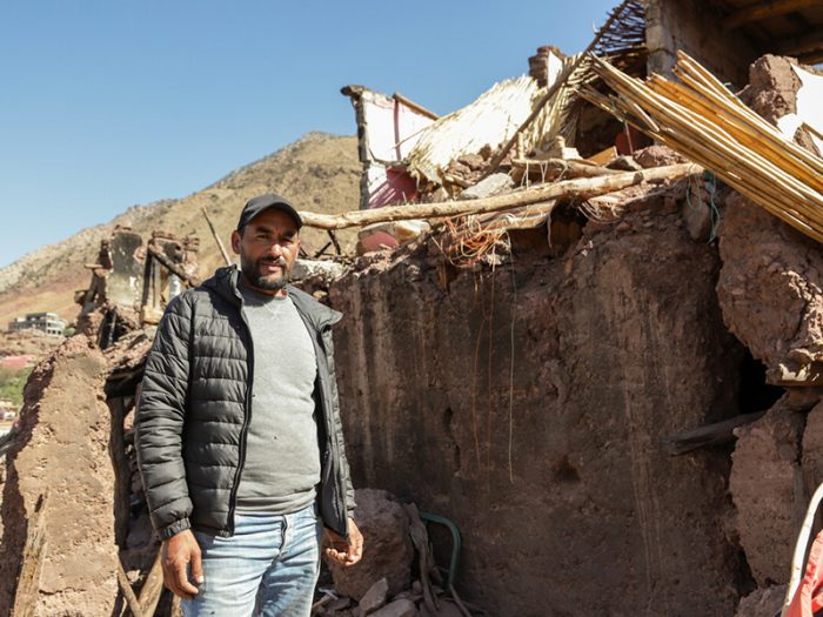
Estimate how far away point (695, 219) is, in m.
3.996
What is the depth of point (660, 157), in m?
5.184
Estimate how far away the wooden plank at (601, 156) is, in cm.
684.0
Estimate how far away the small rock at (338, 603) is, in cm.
524.6
